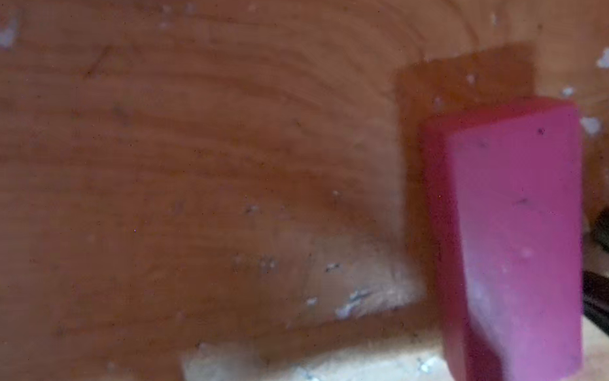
### Let me know the depth of the small magenta wooden block at (507, 247). Report lengths in inches. Roughly is fine.
3

### how far between pixel (106, 368) and the small magenta wooden block at (507, 247)
Report lengths in inches. Roughly is fine.
3

### Pixel (107, 17) from the wooden worktop at (21, 172), distance? Report lengths in inches. Roughly is fine.
1

### What is the distance between pixel (390, 71) and pixel (585, 122), measured point to point? Report lengths in inches. Roughly is fine.
2

### The wooden worktop at (21, 172): more than 1 in from the lens or not?
Yes

